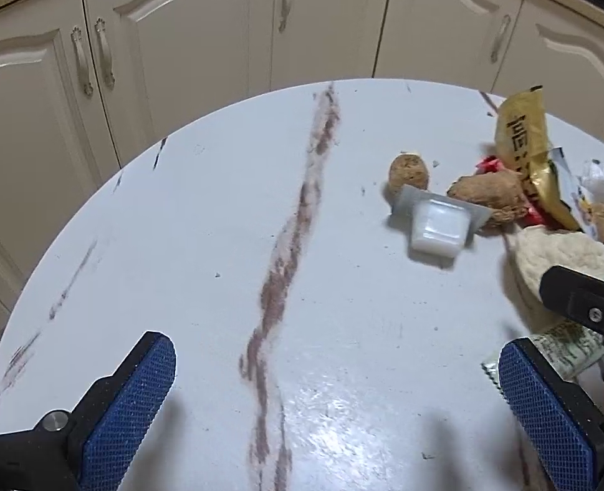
Depth of point 343,246 from the viewer? No need to be exact.
0.23 m
How far does point 346,322 sit from point 431,311? No need to be exact.
0.05 m
Is it point 346,322 or point 173,198 that's farther from the camera?
Point 173,198
Give the 3D distance separating point 343,246 and point 336,218. No need to be exact.
0.02 m
camera to point 431,311 distance pls
No need to be exact.
0.21 m
